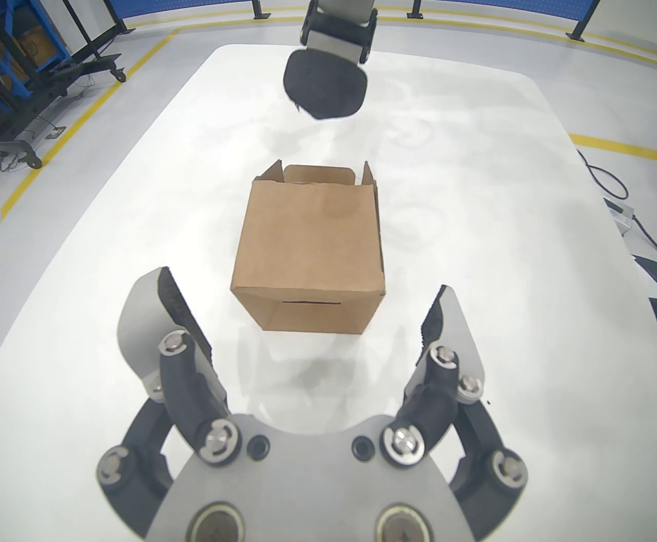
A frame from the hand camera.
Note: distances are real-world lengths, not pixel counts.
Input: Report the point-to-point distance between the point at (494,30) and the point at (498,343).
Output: Approximately 319.6 cm.
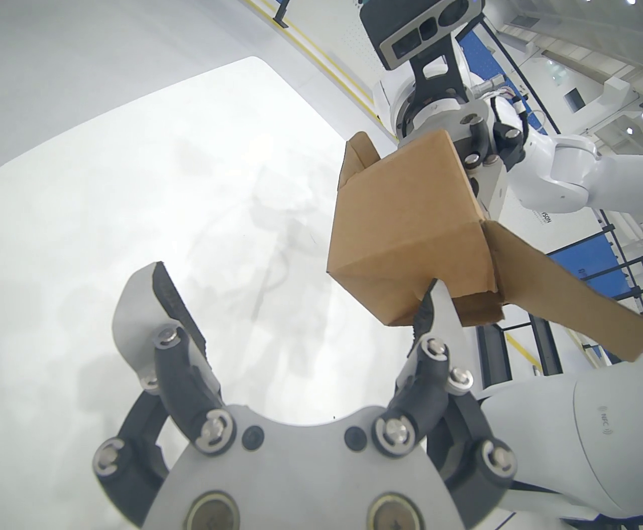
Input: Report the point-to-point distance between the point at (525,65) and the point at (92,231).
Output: Approximately 548.1 cm.
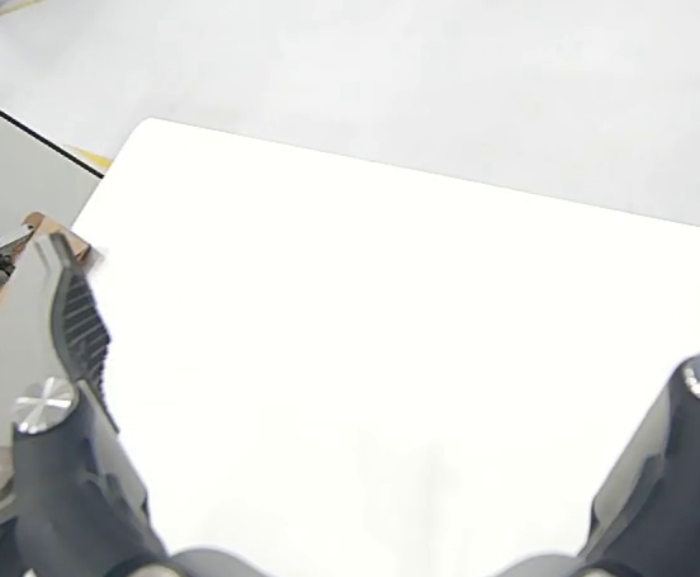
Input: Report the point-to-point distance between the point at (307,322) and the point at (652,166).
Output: Approximately 80.3 cm.
